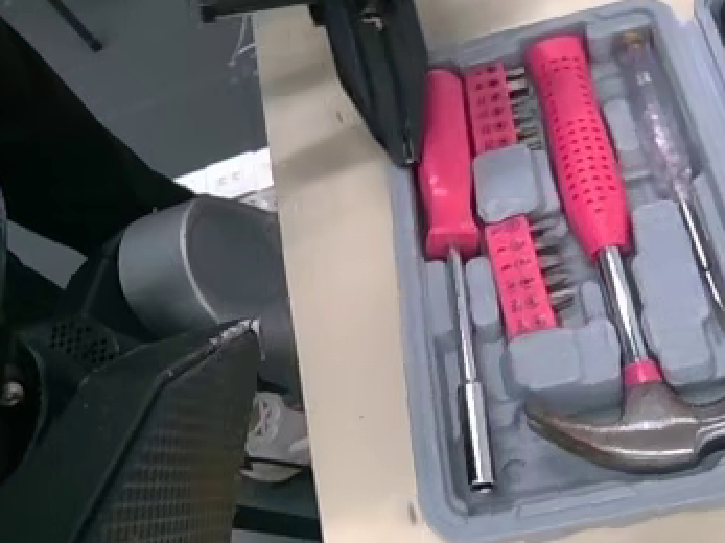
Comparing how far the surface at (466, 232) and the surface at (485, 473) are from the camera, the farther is the surface at (466, 232).
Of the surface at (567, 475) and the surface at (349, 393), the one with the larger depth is the surface at (349, 393).
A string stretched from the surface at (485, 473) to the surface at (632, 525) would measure 1.7 in.
